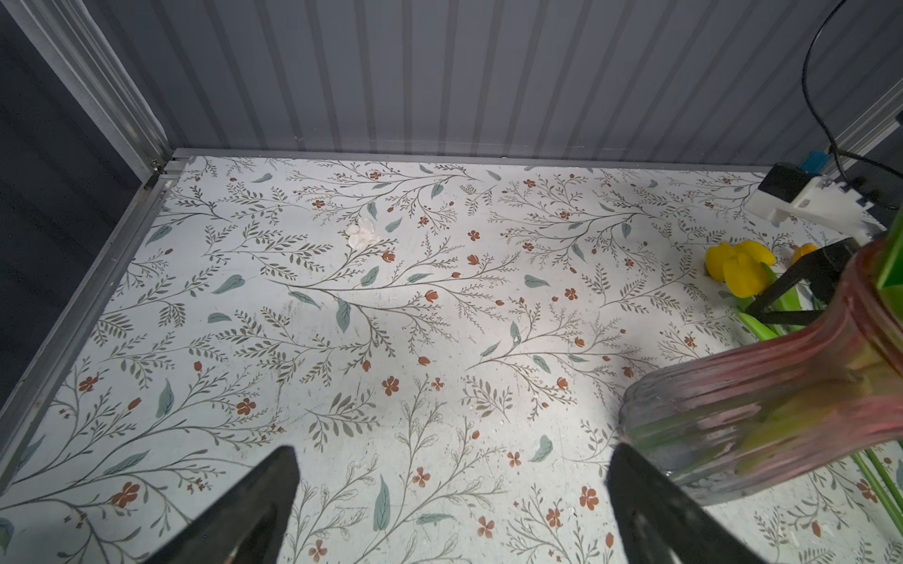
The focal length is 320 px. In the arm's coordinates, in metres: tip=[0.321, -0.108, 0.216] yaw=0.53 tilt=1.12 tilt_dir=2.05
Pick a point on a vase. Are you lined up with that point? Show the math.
Vase: pixel (781, 406)
Spot straight below the gripper: (426, 510)
Error right in the picture ≈ 0.197 m
Error up in the picture ≈ 0.038 m
Picture right, in the arm's axes = (cos(yaw), sin(yaw)) = (cos(0.53), sin(0.53)) = (0.863, 0.506)
Picture up, in the arm's axes = (-sin(yaw), cos(yaw)) = (-0.506, 0.863)
Move = error right × picture right + error up × picture up = 0.197 × (0.863, 0.506) + 0.038 × (-0.506, 0.863) = (0.151, 0.132) m
Goal = tip + move = (0.321, -0.108) + (0.151, 0.132) = (0.472, 0.024) m
Distance to move = √(0.151² + 0.132²) = 0.201 m
Lined up (within 0.02 m)? 0.201 ≥ 0.02, so no
